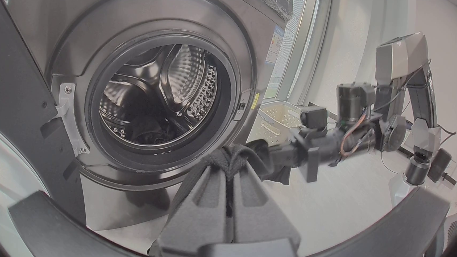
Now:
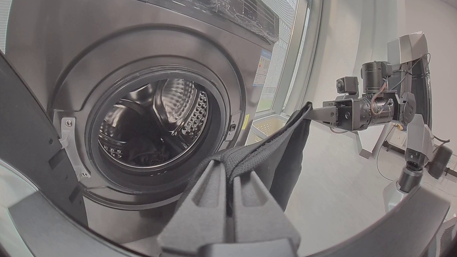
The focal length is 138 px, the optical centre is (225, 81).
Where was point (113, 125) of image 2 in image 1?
[117, 104]
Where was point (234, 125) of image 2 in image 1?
[244, 104]
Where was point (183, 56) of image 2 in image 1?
[196, 21]
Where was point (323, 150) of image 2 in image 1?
hidden
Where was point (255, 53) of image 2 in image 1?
[269, 29]
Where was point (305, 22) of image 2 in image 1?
[314, 11]
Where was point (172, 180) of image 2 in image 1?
[177, 160]
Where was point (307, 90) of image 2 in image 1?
[312, 82]
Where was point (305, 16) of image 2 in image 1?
[314, 4]
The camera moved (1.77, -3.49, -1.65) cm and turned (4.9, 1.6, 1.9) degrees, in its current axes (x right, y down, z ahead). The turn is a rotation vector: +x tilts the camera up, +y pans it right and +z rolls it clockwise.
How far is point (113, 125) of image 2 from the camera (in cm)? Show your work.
Same point in image 1: (117, 104)
Lens distortion: too large to triangulate
Estimated depth ~ 42.6 cm
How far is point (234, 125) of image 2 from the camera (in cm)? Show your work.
Same point in image 1: (244, 104)
Lens distortion: small
Without the rotation = (244, 104) rotated by (-4.9, -1.6, -1.9) degrees = (241, 116)
Parallax in y = 116 - 125 = -9 px, too small to triangulate
Estimated depth ~ 40.7 cm
